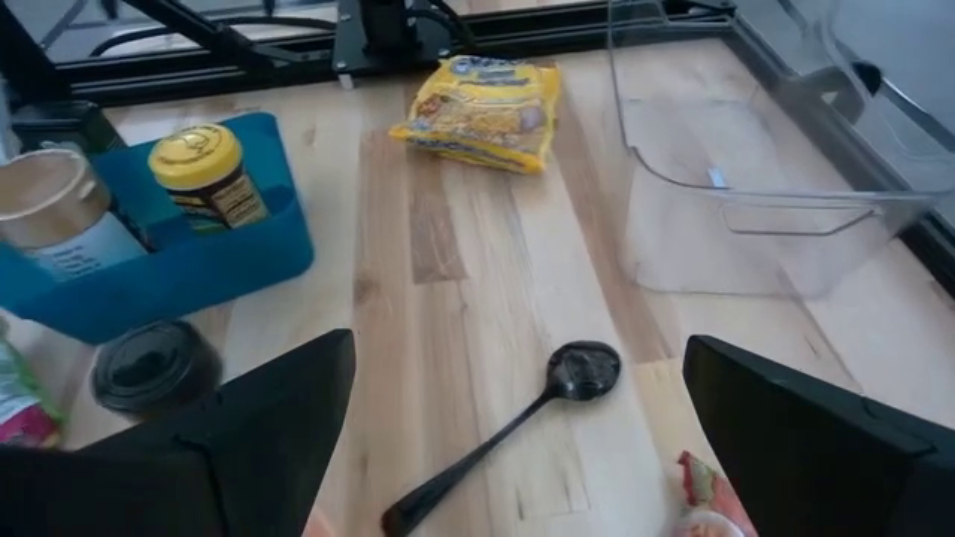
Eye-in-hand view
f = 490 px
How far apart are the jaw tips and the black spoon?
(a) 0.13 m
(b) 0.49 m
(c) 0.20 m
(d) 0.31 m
(c)
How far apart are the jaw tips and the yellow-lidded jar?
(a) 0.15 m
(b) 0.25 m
(b)
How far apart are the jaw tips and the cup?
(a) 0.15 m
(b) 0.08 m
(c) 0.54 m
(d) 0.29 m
(d)
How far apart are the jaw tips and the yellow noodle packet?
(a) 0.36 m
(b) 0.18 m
(a)
